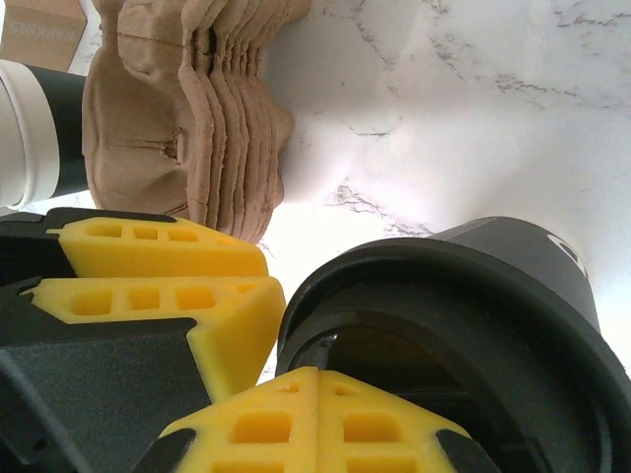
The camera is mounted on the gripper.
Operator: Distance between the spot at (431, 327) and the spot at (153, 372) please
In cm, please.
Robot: 6.0 centimetres or so.
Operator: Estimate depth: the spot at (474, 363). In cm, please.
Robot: That's 6.7 centimetres.
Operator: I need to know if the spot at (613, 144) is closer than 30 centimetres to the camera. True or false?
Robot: true
